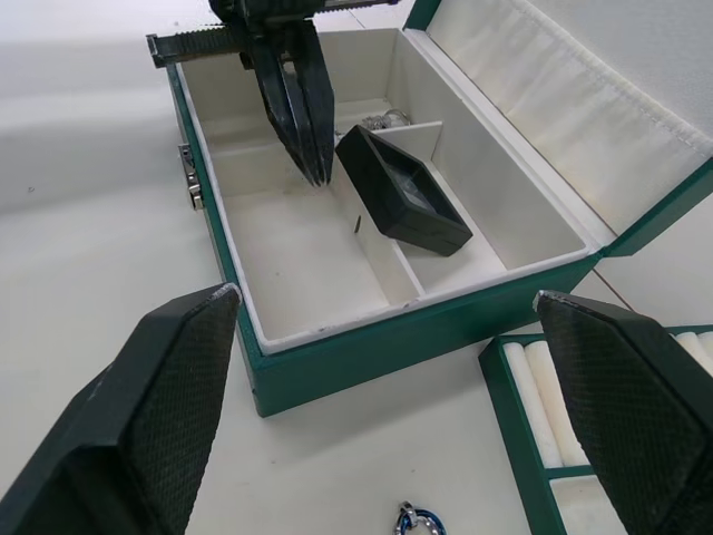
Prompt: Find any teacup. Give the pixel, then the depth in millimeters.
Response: Can't see any teacup.

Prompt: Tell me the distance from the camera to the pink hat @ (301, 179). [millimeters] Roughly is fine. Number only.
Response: No pink hat visible.

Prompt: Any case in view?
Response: Yes.

